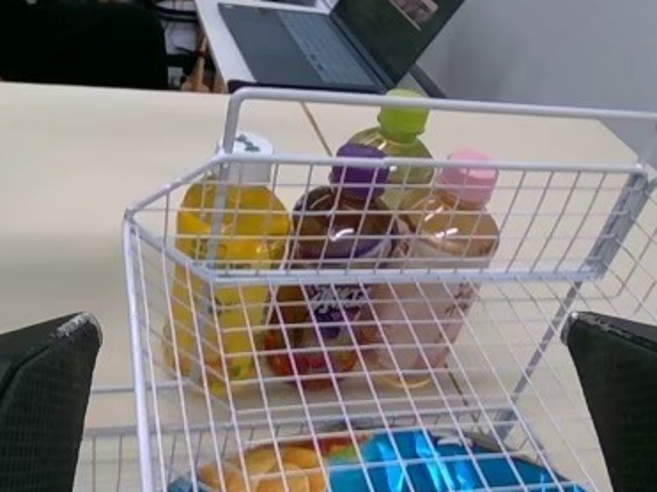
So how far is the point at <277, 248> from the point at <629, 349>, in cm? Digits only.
25.8
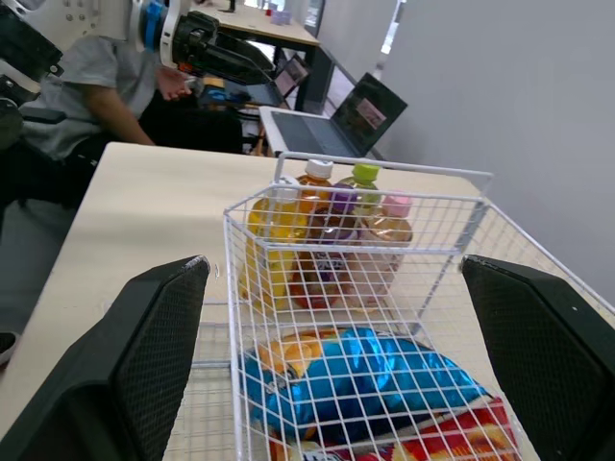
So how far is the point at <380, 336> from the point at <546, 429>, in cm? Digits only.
24.4
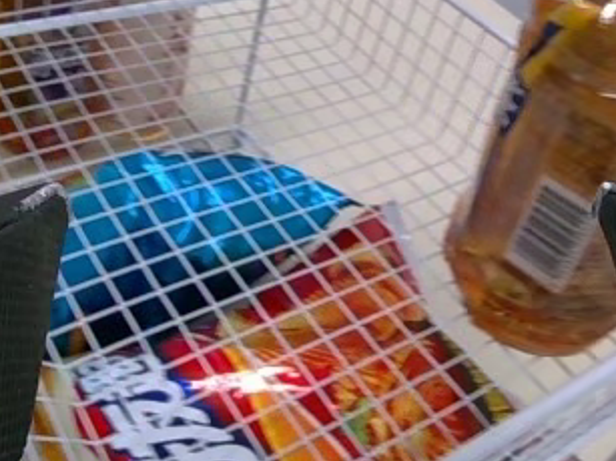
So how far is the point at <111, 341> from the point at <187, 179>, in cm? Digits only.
7.9
